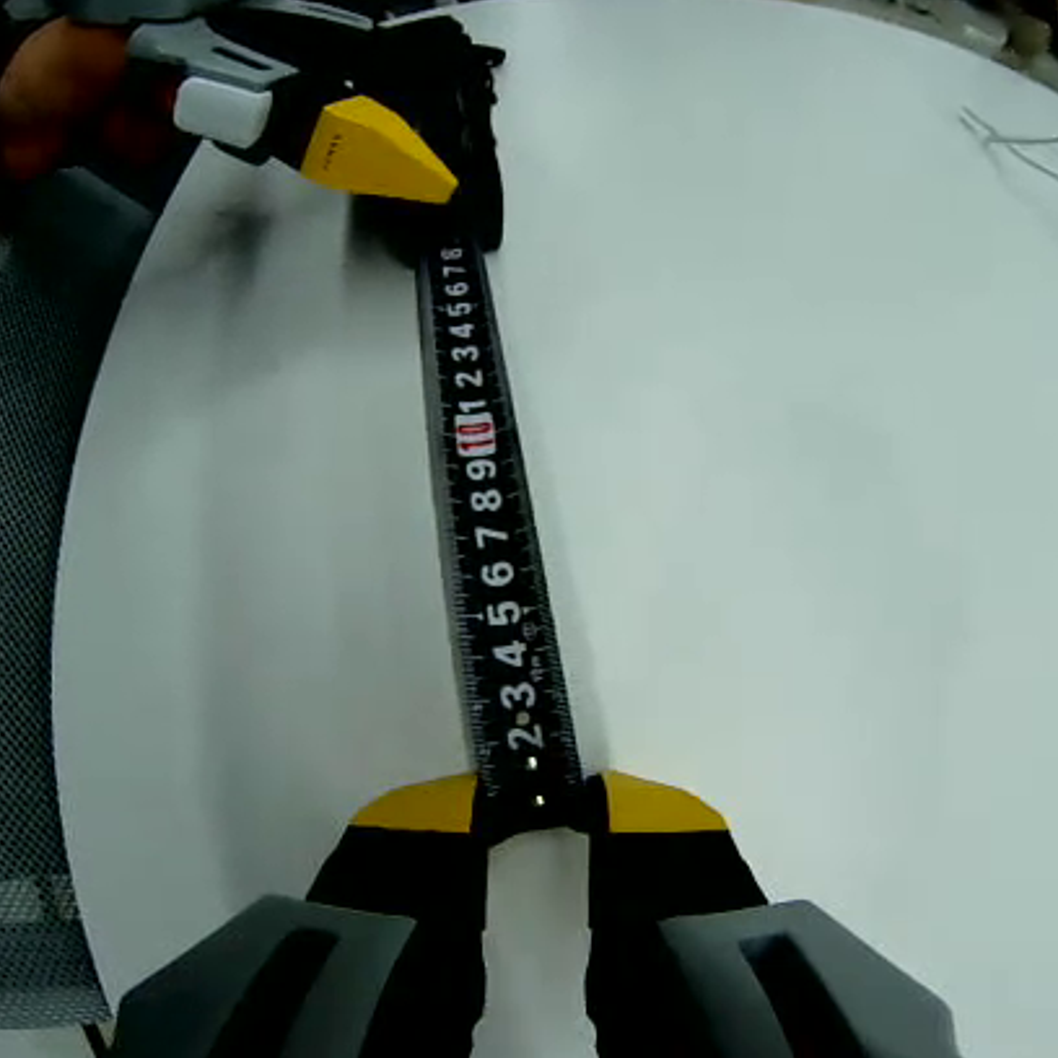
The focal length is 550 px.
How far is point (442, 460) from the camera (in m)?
0.133
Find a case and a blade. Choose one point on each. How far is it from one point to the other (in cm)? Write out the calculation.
Case: at (447, 99), depth ≈ 15.1 cm
Blade: at (488, 543), depth ≈ 12.2 cm
Difference in the image plane ≈ 15.1 cm
Depth difference = 15.1 - 12.2 = 2.9 cm
Straight-line distance = √(difference in the image plane² + depth difference²) = √(15.1² + 2.9²) = 15.4 cm
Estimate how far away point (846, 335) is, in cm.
16.5
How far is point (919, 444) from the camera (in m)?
0.148
